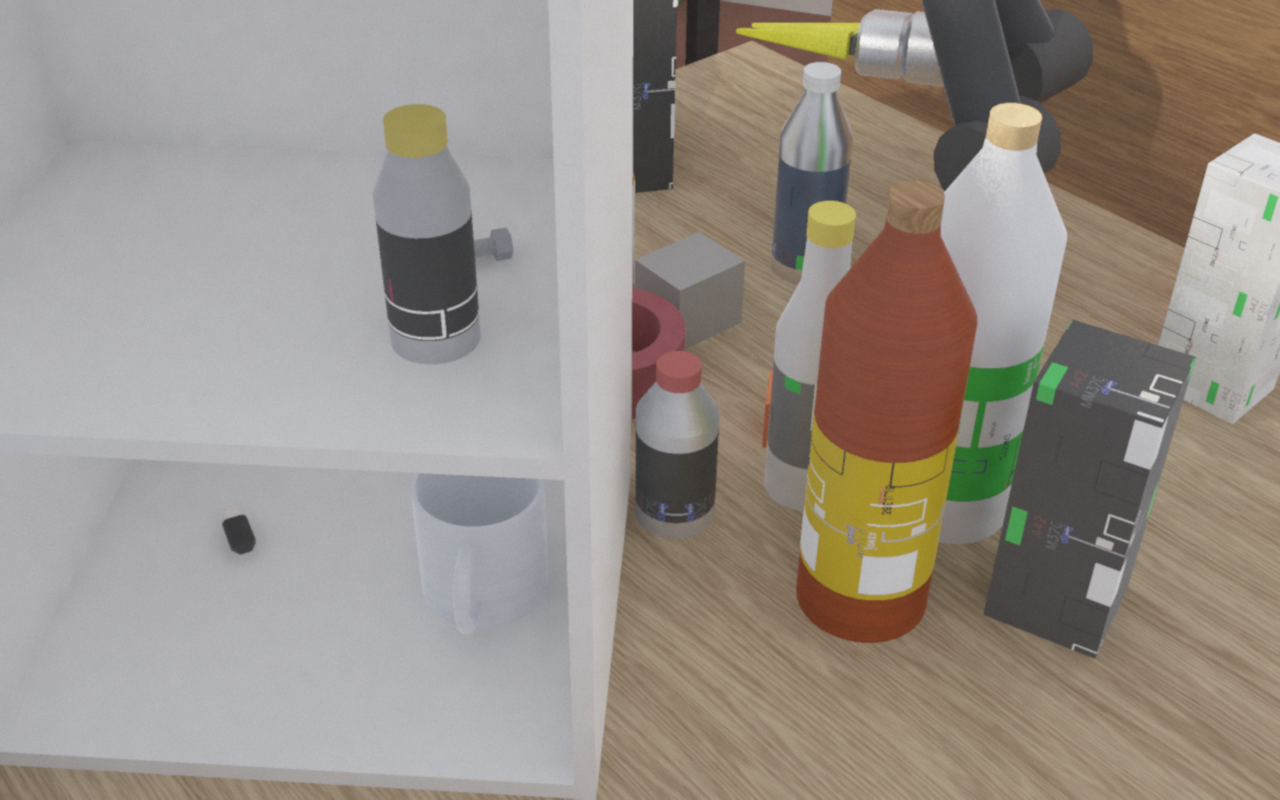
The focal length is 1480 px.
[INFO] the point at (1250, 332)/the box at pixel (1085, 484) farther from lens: point at (1250, 332)
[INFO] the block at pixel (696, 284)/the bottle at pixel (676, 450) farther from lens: block
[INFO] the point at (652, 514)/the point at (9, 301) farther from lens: point at (652, 514)
